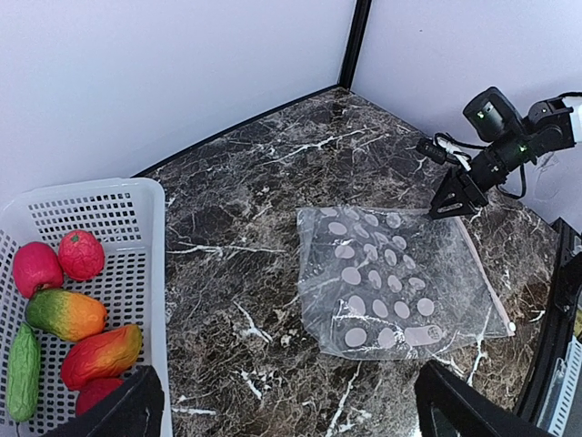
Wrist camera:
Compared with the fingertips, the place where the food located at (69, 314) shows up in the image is higher.
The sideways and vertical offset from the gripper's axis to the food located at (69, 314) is 24.8 centimeters to the left and 12.9 centimeters down.
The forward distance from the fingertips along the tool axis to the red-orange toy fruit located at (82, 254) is 22.2 centimeters.
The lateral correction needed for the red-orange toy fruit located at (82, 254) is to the left.
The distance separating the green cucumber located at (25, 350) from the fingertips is 36.7 centimeters.
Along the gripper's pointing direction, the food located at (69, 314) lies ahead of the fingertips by 15.5 centimeters.
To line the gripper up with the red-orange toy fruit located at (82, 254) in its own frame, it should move 25.4 centimeters to the left and 8.7 centimeters down.
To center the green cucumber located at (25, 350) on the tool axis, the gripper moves 31.1 centimeters to the left and 16.1 centimeters down.
